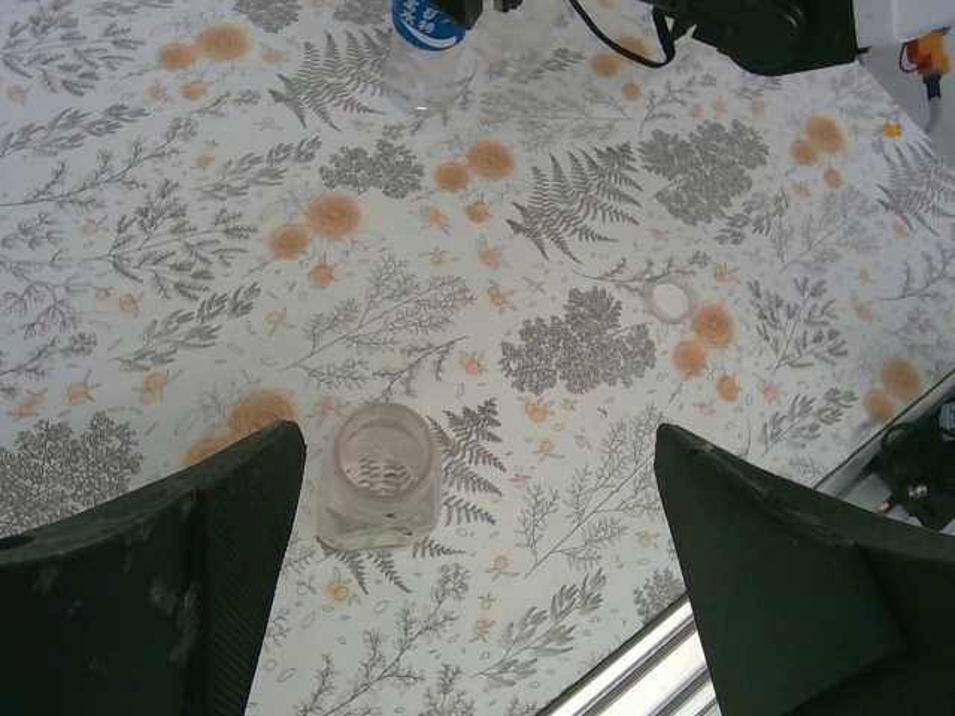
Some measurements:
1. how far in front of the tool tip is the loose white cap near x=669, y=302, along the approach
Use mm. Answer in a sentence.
In the pointing direction, the distance still to close between the jaws and the loose white cap near x=669, y=302 is 275 millimetres.
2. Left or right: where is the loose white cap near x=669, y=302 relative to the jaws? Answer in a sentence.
Relative to my fingers, the loose white cap near x=669, y=302 is on my right.
